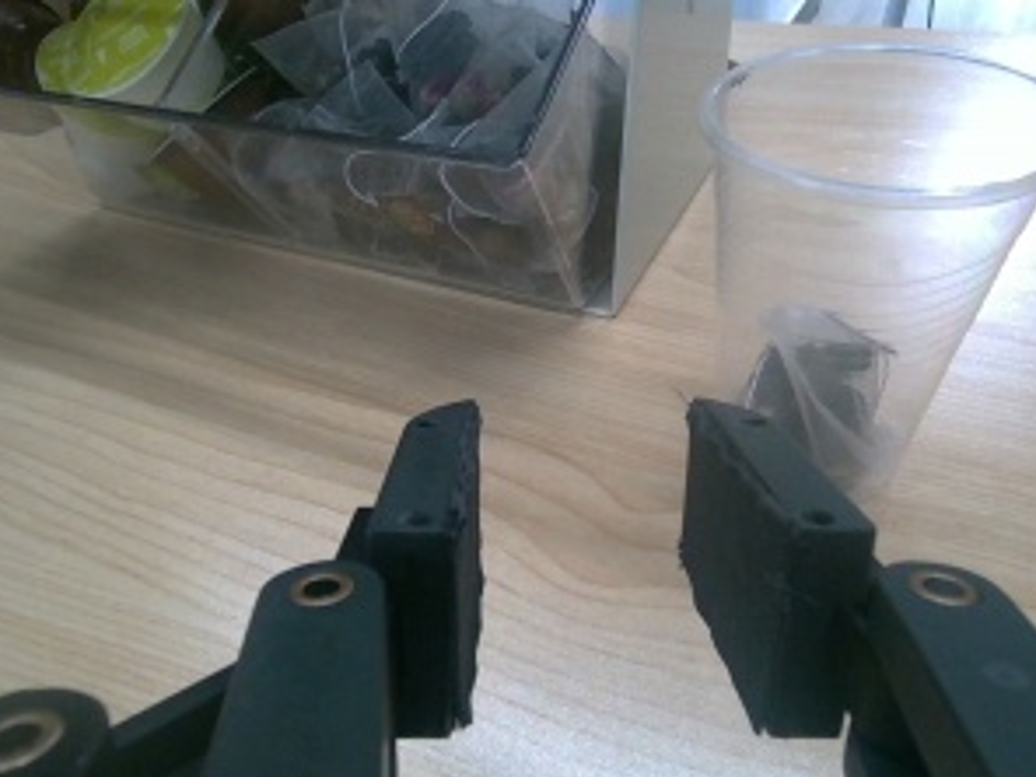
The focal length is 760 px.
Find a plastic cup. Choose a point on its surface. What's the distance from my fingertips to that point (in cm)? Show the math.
Where the fingertips would meet: pixel (580, 463), depth: about 11.2 cm
Plastic cup: pixel (894, 148), depth: about 17.0 cm
Forward = object depth - fingertip depth = 17.0 - 11.2 = 5.8 cm
Right of the fingertips: about 7.5 cm
Down from the fingertips: about -6.7 cm
Distance = sqrt(forward^2 + right^2 + down^2) = sqrt(5.8^2 + 7.5^2 + (-6.7)^2) = 11.6 cm
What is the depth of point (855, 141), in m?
0.172
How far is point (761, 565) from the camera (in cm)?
7.9
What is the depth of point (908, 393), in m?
0.168
